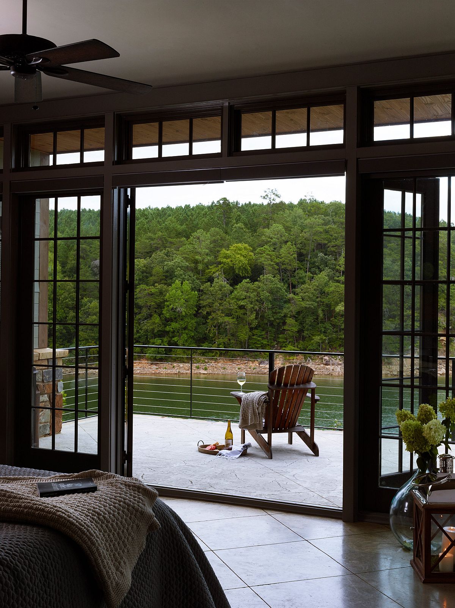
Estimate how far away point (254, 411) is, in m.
5.438
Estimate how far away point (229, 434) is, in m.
5.855
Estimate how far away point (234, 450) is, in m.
5.656
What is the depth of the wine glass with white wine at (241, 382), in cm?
618.0
